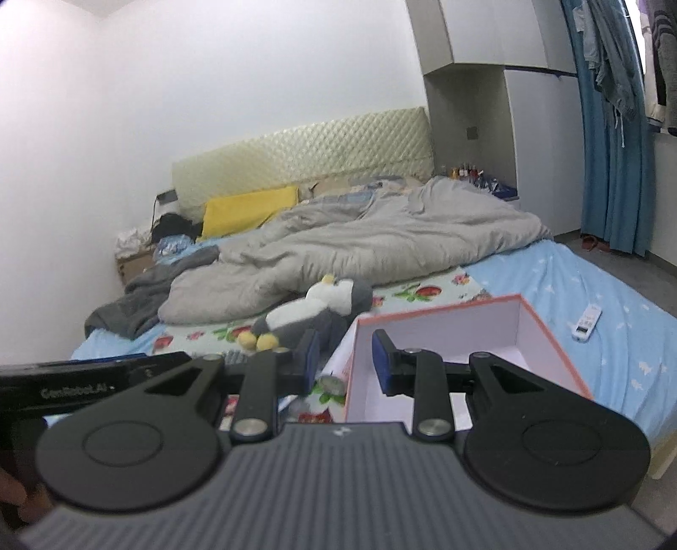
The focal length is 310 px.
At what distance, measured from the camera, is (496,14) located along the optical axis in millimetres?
1300

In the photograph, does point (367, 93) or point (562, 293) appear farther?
point (367, 93)

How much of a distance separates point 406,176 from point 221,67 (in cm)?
152.0

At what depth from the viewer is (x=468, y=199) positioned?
3.935ft

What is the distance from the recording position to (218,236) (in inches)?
70.02

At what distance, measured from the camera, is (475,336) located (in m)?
0.537

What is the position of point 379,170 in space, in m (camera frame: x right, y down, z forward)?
(0.240, -0.611, 2.050)

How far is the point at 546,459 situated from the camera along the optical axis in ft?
0.132

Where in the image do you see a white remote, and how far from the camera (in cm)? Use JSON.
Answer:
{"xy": [586, 324], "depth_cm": 50.7}

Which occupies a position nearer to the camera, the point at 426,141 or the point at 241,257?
the point at 241,257

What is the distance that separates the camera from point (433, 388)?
7.2 centimetres

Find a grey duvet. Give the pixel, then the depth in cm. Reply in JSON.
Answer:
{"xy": [360, 245], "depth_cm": 92.7}

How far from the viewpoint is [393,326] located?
54.4cm

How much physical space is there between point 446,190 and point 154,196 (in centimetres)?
200.5

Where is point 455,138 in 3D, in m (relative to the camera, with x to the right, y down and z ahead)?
(0.814, -0.894, 2.056)

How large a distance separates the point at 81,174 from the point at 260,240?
1.382m

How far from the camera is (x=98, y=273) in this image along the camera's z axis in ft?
4.958

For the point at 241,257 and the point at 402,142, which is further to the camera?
the point at 402,142

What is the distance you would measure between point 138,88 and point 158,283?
1.701 metres
